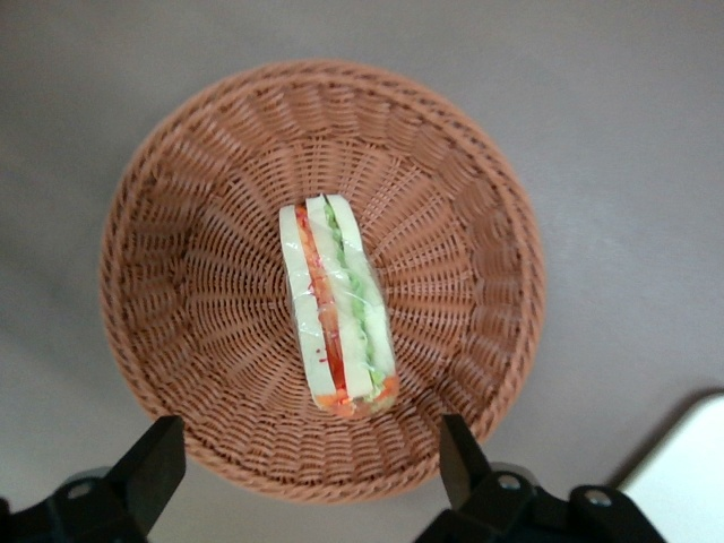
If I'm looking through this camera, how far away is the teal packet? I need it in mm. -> not in this picture
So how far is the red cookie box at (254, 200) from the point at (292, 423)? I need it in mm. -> no red cookie box visible
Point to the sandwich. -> (336, 306)
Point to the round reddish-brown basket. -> (204, 329)
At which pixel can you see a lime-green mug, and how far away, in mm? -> not found
